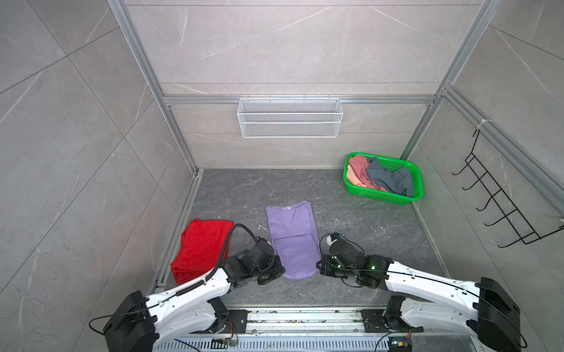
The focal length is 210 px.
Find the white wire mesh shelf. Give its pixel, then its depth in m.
(256, 121), 0.895 m
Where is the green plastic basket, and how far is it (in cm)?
(378, 178), 105.8 cm
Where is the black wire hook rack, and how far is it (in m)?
(483, 175), 0.734 m
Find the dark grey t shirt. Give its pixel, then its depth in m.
(399, 181), 1.084 m
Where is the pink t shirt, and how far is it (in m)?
(357, 174), 1.060 m
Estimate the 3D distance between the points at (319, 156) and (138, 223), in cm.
89.8
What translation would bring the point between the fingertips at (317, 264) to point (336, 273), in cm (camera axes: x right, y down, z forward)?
4.6, -1.2, -11.3
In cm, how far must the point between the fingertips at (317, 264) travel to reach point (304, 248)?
13.3
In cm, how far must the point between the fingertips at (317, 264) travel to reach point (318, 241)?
14.5
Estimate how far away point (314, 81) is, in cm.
88.3
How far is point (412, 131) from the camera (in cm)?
107.7
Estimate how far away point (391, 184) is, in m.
1.066
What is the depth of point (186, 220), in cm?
102.5
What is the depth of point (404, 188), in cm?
104.4
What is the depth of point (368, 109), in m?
0.990
